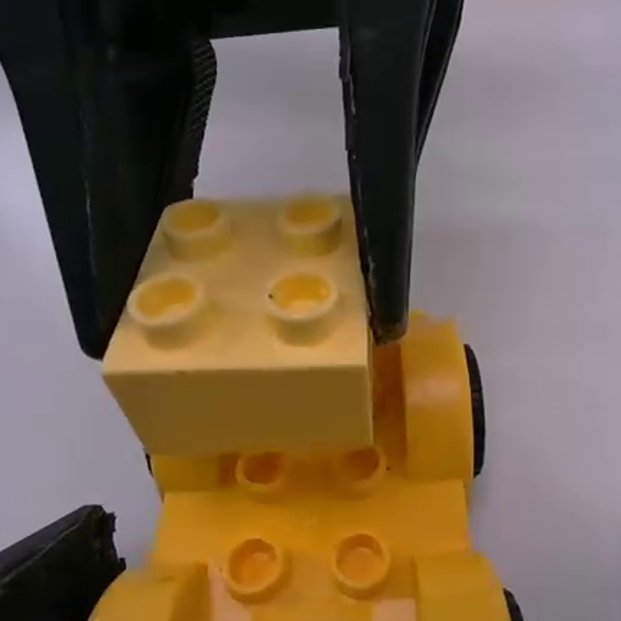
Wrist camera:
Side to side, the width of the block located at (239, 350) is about 3.2 cm.
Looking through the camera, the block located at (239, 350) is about 6.9 cm away.
